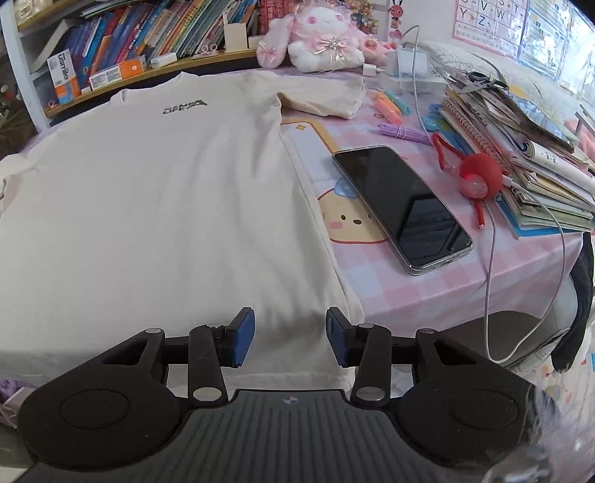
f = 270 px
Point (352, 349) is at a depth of 9.2 centimeters.
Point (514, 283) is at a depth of 20.8 centimeters.
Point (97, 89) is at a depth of 48.4 centimeters.
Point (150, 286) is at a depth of 19.2 centimeters.
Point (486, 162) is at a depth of 21.4 centimeters.
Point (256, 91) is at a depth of 42.5 centimeters.
